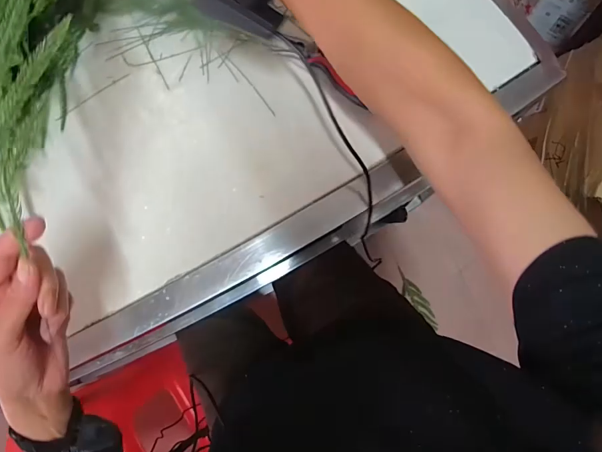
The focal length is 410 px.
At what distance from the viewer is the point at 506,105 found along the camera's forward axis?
1.240ft

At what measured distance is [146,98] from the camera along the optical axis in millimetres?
374

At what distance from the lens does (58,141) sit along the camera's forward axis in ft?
1.216

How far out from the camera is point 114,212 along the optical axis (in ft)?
1.178

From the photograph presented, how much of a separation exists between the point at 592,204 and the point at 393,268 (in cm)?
56.1

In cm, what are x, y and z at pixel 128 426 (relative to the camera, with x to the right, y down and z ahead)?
(-30.9, 38.9, 66.1)

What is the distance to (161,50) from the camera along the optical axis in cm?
38.2

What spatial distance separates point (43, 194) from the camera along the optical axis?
361 millimetres

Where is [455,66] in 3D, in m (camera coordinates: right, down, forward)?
(0.108, -0.102, 0.245)

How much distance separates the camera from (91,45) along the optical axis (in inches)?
15.16

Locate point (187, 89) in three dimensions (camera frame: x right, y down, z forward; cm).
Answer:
(-10.8, -13.6, 37.5)

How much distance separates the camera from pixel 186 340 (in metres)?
0.585

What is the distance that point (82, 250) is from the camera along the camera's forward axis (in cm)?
35.3
